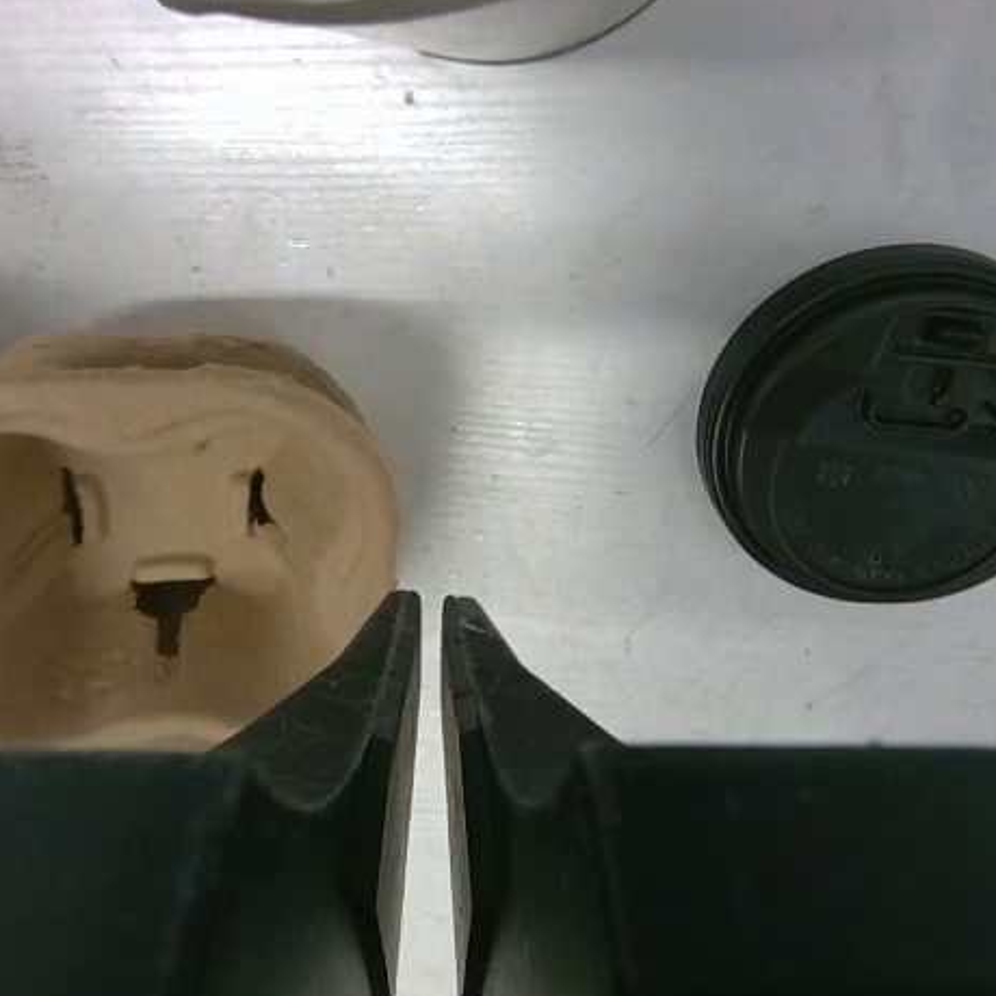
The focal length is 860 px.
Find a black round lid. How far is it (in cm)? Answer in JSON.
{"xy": [903, 410], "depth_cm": 19.6}
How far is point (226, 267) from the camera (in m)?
0.22
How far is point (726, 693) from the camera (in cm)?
25.8
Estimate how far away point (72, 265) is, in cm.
22.9
